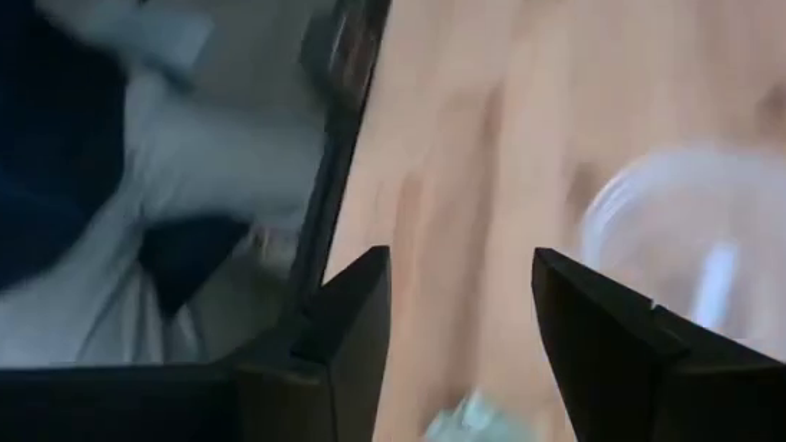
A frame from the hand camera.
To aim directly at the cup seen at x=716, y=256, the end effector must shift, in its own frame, down.
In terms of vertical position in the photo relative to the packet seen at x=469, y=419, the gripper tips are further up.
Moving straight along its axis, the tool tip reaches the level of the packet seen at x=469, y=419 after 7.6 centimetres.
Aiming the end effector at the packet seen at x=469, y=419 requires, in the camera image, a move down.
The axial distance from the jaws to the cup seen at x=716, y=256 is 11.0 centimetres.
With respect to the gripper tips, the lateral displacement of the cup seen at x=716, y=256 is 13.7 centimetres to the right.
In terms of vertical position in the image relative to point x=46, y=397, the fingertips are further up.
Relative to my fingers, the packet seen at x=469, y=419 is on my right.
